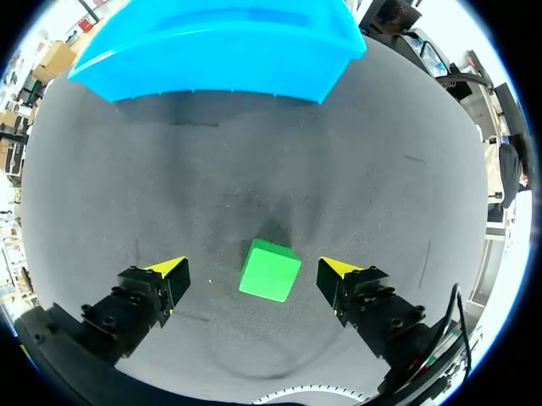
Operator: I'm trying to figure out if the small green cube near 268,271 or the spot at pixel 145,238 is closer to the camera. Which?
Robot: Pretty sure it's the small green cube near 268,271.
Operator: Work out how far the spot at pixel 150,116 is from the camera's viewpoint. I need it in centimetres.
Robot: It's 12.1 cm away.
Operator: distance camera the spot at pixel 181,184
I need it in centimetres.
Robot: I'd estimate 12.0 cm.
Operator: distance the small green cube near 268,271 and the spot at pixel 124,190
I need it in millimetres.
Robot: 130 mm
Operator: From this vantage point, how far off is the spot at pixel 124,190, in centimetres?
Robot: Approximately 11.9 cm.
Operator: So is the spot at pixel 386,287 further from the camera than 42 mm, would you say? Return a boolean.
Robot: true
